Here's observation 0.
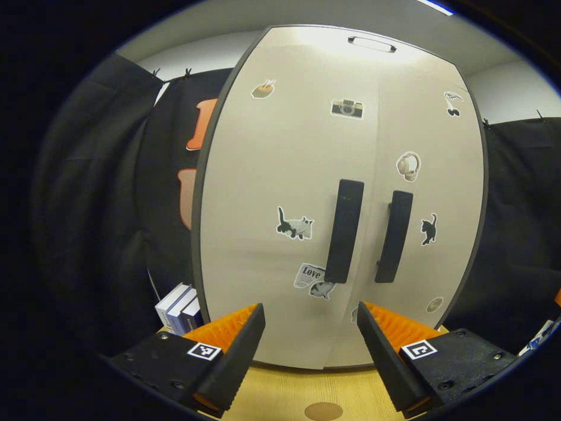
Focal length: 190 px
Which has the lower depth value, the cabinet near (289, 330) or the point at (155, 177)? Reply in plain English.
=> the cabinet near (289, 330)
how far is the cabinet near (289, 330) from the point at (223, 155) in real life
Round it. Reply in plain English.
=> Best guess: 32 cm.
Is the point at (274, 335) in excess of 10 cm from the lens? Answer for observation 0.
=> yes
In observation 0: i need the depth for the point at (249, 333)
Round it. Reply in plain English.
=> That's 10 cm.
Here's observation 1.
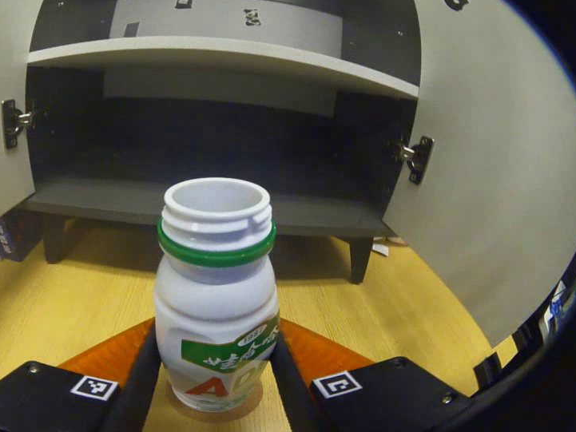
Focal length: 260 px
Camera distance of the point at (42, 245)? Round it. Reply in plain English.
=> It's 27 cm away.
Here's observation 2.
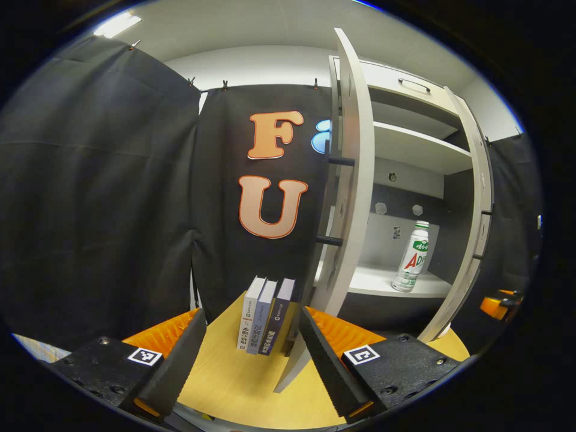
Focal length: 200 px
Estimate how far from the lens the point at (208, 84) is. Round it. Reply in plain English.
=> The point at (208, 84) sits about 92 cm away.
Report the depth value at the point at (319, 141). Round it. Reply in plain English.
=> Maybe 86 cm.
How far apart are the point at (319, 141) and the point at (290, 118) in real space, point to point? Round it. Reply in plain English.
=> Just about 21 cm.
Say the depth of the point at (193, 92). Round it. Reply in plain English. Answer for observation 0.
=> It's roughly 78 cm from the lens.
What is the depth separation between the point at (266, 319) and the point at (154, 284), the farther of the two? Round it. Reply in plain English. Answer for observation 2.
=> About 23 cm further away.
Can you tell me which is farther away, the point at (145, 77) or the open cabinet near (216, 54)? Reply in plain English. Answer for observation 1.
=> It's the point at (145, 77).
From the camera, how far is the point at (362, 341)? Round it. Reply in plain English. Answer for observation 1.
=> 29 cm from the camera.
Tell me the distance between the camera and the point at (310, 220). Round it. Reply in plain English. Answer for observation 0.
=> Somewhere near 24 cm.
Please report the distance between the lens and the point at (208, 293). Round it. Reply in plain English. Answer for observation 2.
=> I'd say 91 cm.
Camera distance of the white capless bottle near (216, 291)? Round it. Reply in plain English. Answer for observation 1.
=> The camera is 8 cm from the white capless bottle near (216, 291).
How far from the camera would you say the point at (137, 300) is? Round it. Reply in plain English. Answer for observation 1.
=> 26 cm, roughly.
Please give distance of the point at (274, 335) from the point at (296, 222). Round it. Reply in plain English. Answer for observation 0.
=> approx 23 cm
